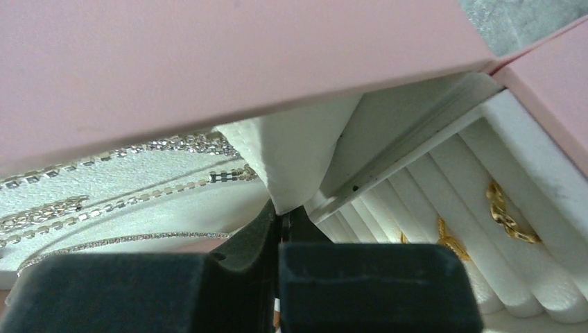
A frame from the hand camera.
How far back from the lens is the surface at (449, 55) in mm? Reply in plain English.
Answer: Maybe 61 millimeters.
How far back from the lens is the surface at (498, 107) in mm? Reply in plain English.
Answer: Maybe 63 millimeters.
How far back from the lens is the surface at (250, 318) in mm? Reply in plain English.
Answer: Maybe 57 millimeters.
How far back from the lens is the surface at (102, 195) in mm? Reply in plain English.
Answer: Maybe 107 millimeters.
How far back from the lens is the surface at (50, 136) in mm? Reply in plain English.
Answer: Maybe 44 millimeters.
